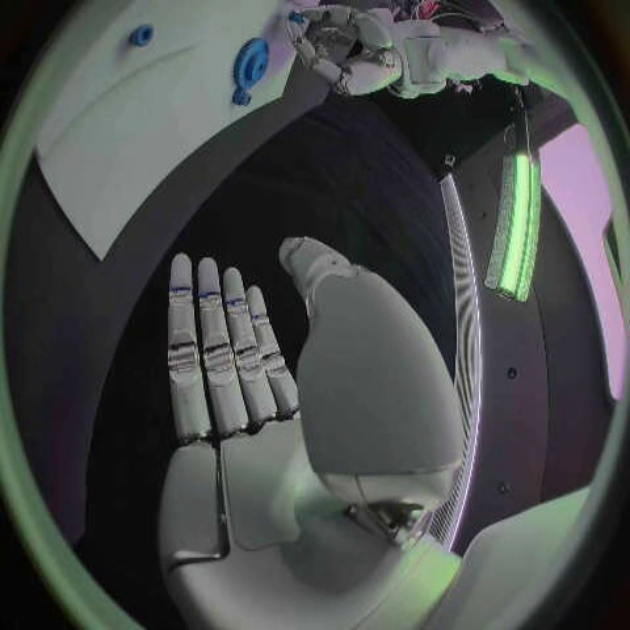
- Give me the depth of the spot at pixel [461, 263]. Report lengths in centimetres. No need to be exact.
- Around 167 centimetres.
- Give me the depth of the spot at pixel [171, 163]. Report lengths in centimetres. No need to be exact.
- Around 13 centimetres.
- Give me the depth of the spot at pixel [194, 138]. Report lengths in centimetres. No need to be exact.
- Around 15 centimetres.
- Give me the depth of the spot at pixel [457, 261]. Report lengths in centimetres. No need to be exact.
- Around 170 centimetres.
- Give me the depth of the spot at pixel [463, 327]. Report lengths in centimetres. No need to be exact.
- Around 145 centimetres.
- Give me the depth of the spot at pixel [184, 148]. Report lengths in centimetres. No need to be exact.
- Around 14 centimetres.
